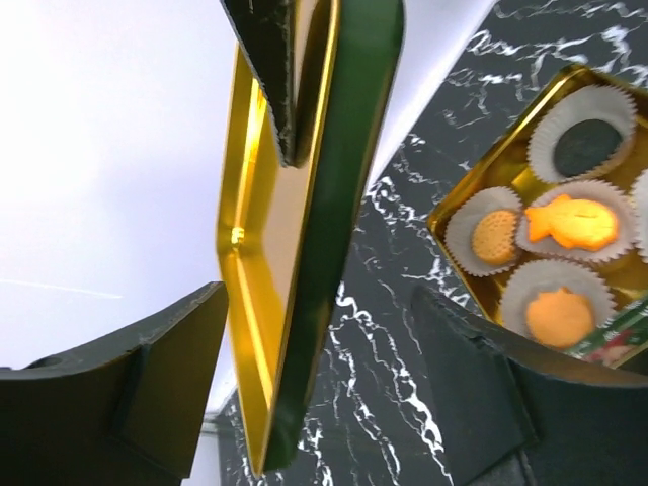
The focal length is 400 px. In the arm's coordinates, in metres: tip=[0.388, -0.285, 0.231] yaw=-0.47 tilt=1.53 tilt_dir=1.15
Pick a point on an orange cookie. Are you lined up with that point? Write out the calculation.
Orange cookie: pixel (493, 247)
Going straight down, the gripper lands at: (592, 398)
Offset right in the picture ≈ -0.023 m
Offset up in the picture ≈ 0.125 m
Picture right, in the arm's axes = (cos(yaw), sin(yaw)) = (cos(-0.47), sin(-0.47)) = (0.892, -0.453)
Picture up, in the arm's axes = (-sin(yaw), cos(yaw)) = (0.453, 0.892)
Move = offset right × picture right + offset up × picture up = -0.023 × (0.892, -0.453) + 0.125 × (0.453, 0.892) = (0.036, 0.122) m
Goal = tip + move = (0.388, -0.285) + (0.036, 0.122) = (0.424, -0.163) m
Distance to move = √(0.036² + 0.122²) = 0.127 m
Lined up (within 0.02 m)? 0.127 ≥ 0.02, so no
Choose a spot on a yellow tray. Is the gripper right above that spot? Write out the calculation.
Yellow tray: pixel (502, 166)
Going straight down, the gripper lands at: (592, 398)
Offset right in the picture ≈ 0.012 m, after correcting for the viewing angle (in raw pixels, the point is left of the landing spot)
Offset up in the picture ≈ 0.187 m
Picture right, in the arm's axes = (cos(yaw), sin(yaw)) = (cos(-0.47), sin(-0.47)) = (0.892, -0.453)
Picture up, in the arm's axes = (-sin(yaw), cos(yaw)) = (0.453, 0.892)
Move = offset right × picture right + offset up × picture up = 0.012 × (0.892, -0.453) + 0.187 × (0.453, 0.892) = (0.095, 0.161) m
Goal = tip + move = (0.388, -0.285) + (0.095, 0.161) = (0.483, -0.124) m
Distance to move = √(0.095² + 0.161²) = 0.187 m
Lined up (within 0.02 m)? 0.187 ≥ 0.02, so no
